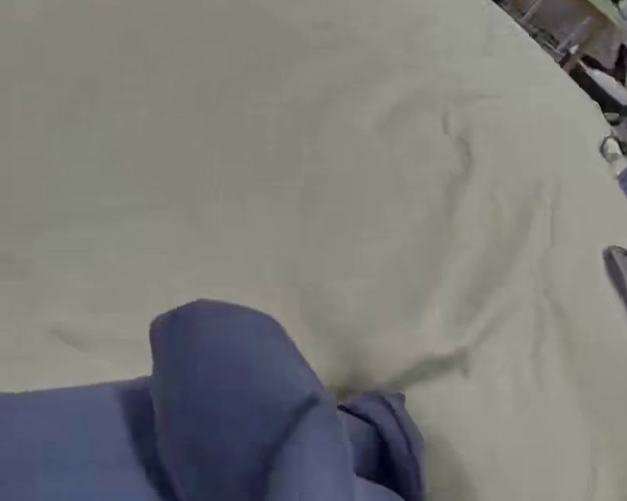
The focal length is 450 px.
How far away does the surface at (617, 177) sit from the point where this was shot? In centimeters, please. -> 60.8 centimeters.
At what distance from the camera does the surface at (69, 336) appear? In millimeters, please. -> 154 millimeters.
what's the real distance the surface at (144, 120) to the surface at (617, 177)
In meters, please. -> 0.661 meters.
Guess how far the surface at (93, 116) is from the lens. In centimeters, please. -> 22.7 centimeters.
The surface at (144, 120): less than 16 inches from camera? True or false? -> True.
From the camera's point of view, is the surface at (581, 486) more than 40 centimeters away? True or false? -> False.
